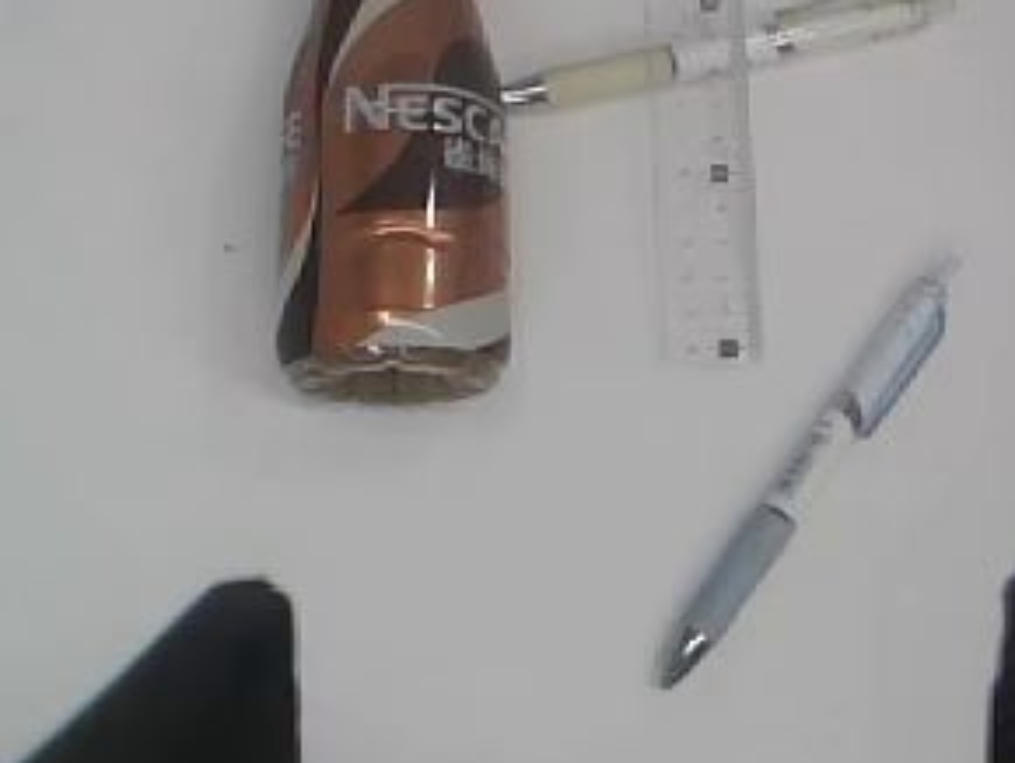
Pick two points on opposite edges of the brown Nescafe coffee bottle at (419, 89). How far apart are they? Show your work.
Actual size ≈ 5.2 cm
Endpoints: (288, 89), (498, 89)
Size in pixels = 498 - 288 = 210 px
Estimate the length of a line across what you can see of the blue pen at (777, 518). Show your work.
Actual size ≈ 14.6 cm
Endpoints: (661, 682), (954, 272)
Size in pixels = √((954 - 661)² + (682 - 272)²) = 504 px
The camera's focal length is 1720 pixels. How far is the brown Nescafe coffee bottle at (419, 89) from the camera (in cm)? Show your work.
Distance = focal length × actual size / size in pixels = 1720 × 5.2 / 210 = 42.6 cm
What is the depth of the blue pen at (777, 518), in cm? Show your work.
Distance = focal length × actual size / size in pixels = 1720 × 14.6 / 504 = 49.8 cm
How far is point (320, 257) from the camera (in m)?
0.407
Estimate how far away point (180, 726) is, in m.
0.095
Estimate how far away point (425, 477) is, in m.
0.448
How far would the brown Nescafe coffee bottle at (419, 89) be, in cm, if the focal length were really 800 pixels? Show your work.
Distance = focal length × actual size / size in pixels = 800 × 5.2 / 210 = 19.8 cm
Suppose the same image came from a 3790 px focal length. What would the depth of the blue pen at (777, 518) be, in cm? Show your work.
Distance = focal length × actual size / size in pixels = 3790 × 14.6 / 504 = 109.8 cm
